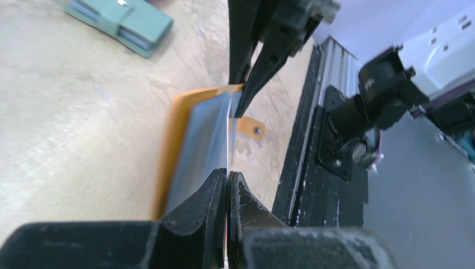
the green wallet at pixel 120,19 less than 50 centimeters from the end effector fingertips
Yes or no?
Yes
